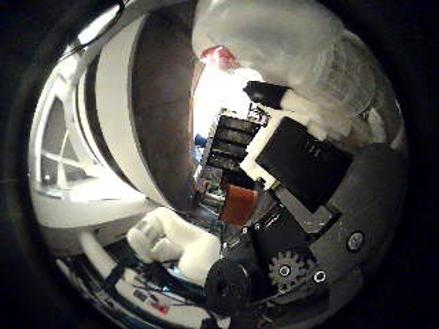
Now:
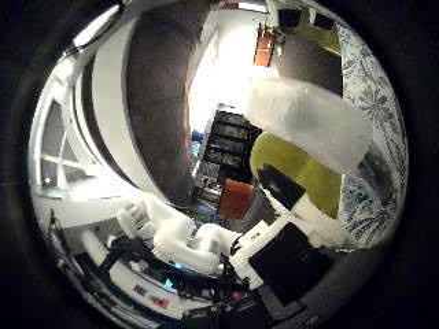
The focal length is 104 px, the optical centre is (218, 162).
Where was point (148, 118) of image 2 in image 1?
[152, 120]
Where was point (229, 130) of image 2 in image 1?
[232, 135]
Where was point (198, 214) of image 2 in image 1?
[198, 219]
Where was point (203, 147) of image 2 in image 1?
[207, 151]
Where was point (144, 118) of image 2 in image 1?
[148, 120]
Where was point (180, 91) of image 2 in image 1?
[185, 93]
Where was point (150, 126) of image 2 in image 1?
[153, 128]
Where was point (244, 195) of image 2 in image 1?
[247, 200]
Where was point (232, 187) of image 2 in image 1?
[235, 192]
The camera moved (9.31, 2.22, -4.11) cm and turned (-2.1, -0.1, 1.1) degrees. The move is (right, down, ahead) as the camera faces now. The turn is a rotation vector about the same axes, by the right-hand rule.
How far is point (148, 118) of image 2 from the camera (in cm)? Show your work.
Match in image 1: (152, 120)
Lens distortion: too large to triangulate
Depth ≈ 152.6 cm
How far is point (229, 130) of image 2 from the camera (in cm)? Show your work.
Match in image 1: (232, 135)
Lens distortion: small
Corrected for the turn = (232, 135) rotated by (2.1, 0.1, -1.1) degrees = (232, 131)
Disparity in x = 232 − 229 = 3 px, too small to triangulate
Depth ≈ 359.5 cm
